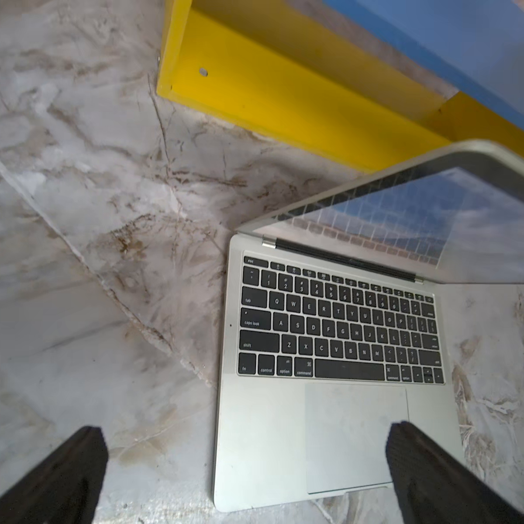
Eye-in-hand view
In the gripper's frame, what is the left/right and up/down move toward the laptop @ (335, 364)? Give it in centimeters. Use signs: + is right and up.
+8.6, -12.0
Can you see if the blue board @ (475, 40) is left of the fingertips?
no
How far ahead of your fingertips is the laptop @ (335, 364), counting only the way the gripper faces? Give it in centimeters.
15.7
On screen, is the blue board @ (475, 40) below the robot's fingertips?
no
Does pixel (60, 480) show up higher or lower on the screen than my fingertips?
lower
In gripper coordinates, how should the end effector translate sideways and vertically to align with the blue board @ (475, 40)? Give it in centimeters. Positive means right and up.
+21.3, +14.4
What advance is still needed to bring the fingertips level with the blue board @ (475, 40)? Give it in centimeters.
27.4
